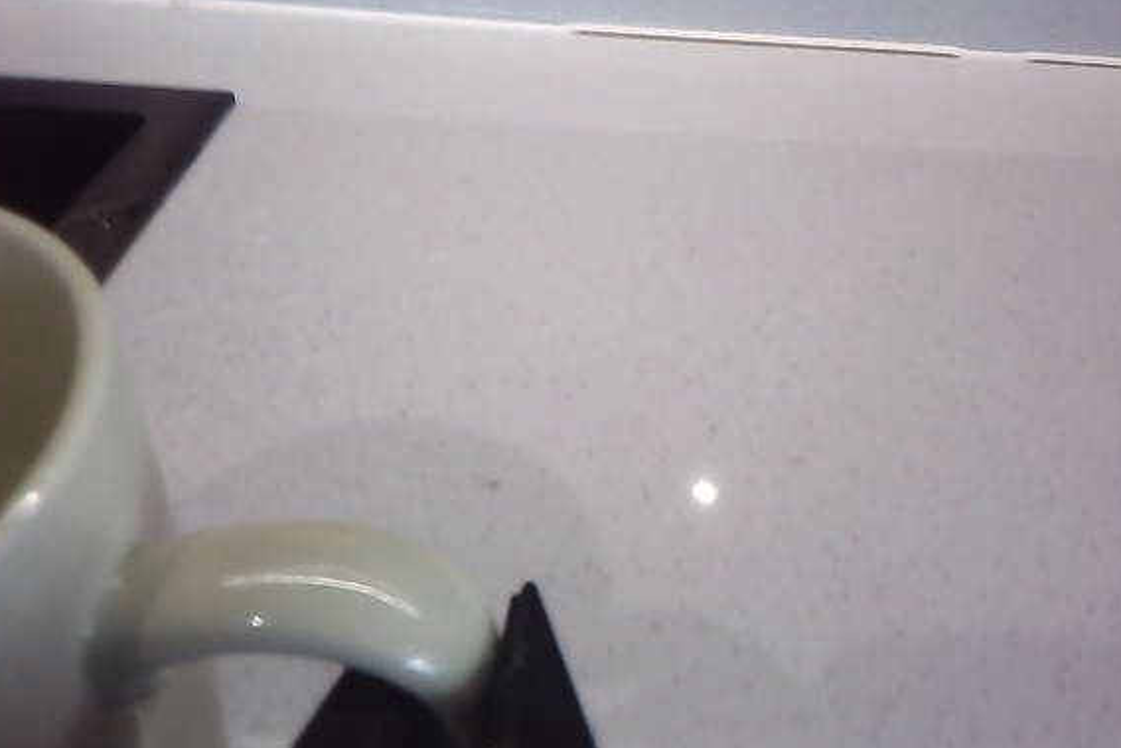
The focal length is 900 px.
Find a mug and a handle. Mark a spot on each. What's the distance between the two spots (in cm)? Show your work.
Mug: pixel (60, 589), depth ≈ 8.1 cm
Handle: pixel (354, 595), depth ≈ 8.3 cm
Gap across the image ≈ 2.6 cm
Depth gap = 8.3 - 8.1 = 0.2 cm
Distance = √(gap across the image² + depth gap²) = √(2.6² + 0.2²) = 2.6 cm
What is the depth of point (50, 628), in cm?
8.0
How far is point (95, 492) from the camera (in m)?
0.086
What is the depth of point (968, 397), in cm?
23.9
